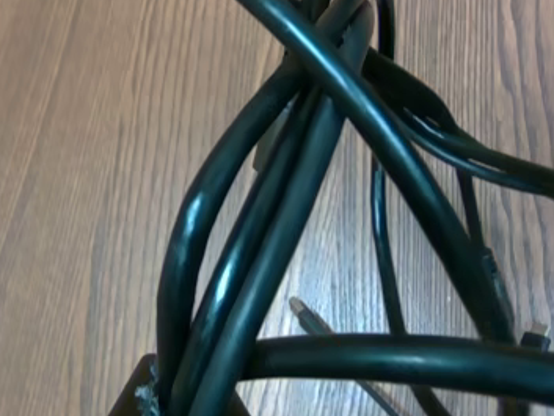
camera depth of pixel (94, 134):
0.43 meters
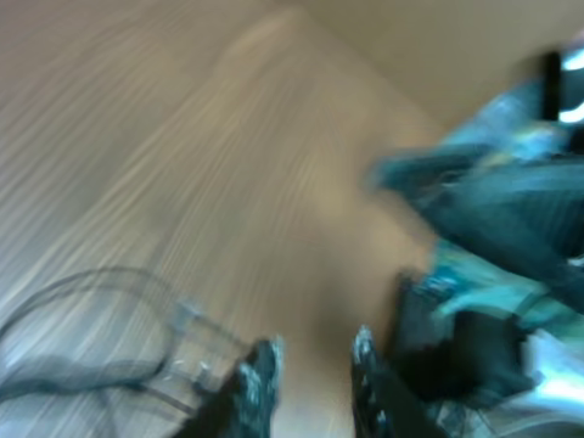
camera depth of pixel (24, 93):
0.40 meters
